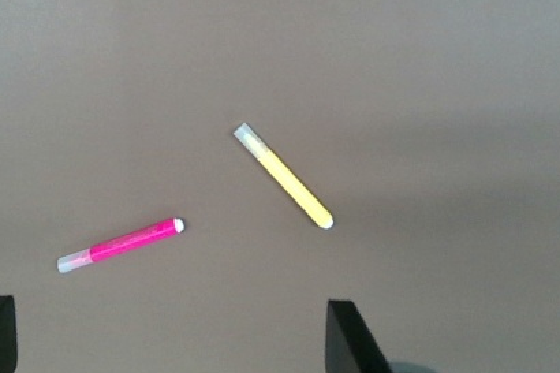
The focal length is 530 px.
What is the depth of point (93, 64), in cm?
50.5
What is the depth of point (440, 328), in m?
0.54
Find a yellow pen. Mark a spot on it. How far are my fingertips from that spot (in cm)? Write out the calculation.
Where the fingertips would meet: at (176, 312), depth ≈ 16.4 cm
Yellow pen: at (245, 134), depth ≈ 50.6 cm
Forward = object depth - fingertip depth = 50.6 - 16.4 = 34.2 cm
Right of the fingertips ≈ 4.4 cm
Down from the fingertips ≈ -4.5 cm
Straight-line distance = sqrt(forward^2 + right^2 + down^2) = sqrt(34.2^2 + 4.4^2 + (-4.5)^2) = 34.8 cm
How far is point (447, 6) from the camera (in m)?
0.49
